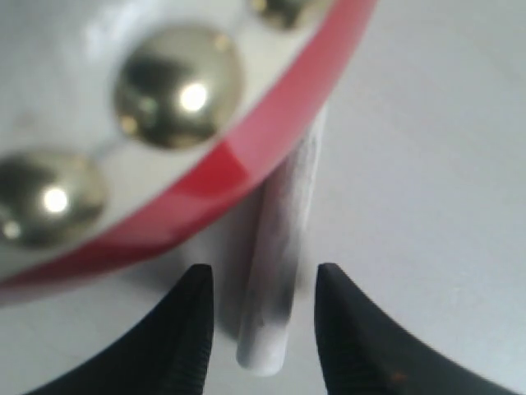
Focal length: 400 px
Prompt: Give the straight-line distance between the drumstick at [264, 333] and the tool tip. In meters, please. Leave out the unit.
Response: 0.013

